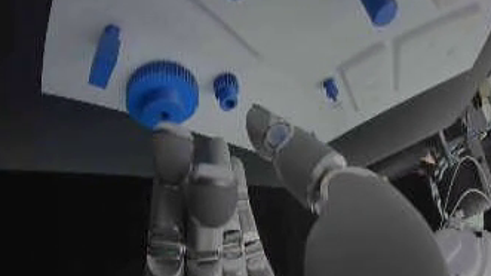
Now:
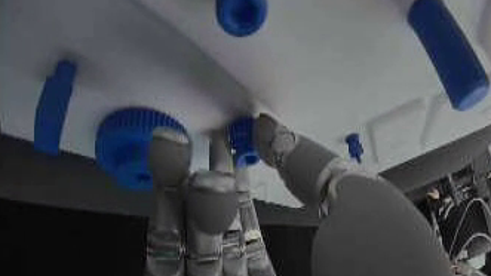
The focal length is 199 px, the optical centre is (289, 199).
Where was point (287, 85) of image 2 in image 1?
[268, 35]
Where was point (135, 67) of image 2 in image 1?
[162, 29]
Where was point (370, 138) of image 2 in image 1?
[344, 82]
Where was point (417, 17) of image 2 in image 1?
out of view
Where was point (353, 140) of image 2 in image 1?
[330, 84]
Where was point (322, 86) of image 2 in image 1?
[295, 35]
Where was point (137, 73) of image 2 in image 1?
[162, 33]
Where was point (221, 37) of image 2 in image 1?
[222, 1]
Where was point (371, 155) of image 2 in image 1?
[349, 100]
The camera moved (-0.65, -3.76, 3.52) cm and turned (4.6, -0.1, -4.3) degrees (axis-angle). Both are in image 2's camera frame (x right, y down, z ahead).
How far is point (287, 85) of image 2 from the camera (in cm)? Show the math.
Match in image 1: (268, 35)
Lens distortion: too large to triangulate
Depth ≈ 9.2 cm
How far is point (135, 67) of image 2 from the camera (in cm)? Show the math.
Match in image 1: (162, 29)
Lens distortion: too large to triangulate
Depth ≈ 6.3 cm
